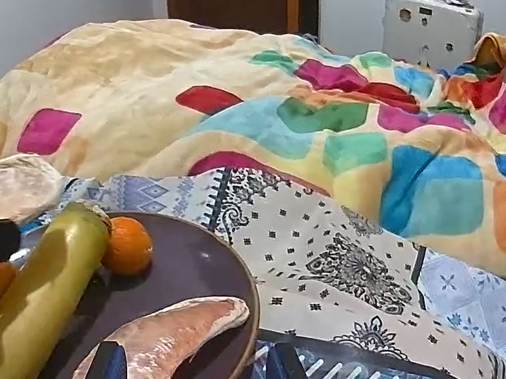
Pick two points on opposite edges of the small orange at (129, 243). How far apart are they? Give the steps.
True size: about 3.5 cm
Edge pixels: (123, 275), (135, 219)
Size in pixels = sqrt((135 - 123)^2 + (275 - 219)^2) = 57 px
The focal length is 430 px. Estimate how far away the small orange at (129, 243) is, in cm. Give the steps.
Depth = focal length * true size / size in pixels = 430 * 3.5 / 57 = 26.4 cm
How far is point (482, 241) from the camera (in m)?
0.353
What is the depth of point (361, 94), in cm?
68.9
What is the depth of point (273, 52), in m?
0.767
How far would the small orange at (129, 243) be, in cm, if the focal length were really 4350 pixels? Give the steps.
Depth = focal length * true size / size in pixels = 4350 * 3.5 / 57 = 267.1 cm
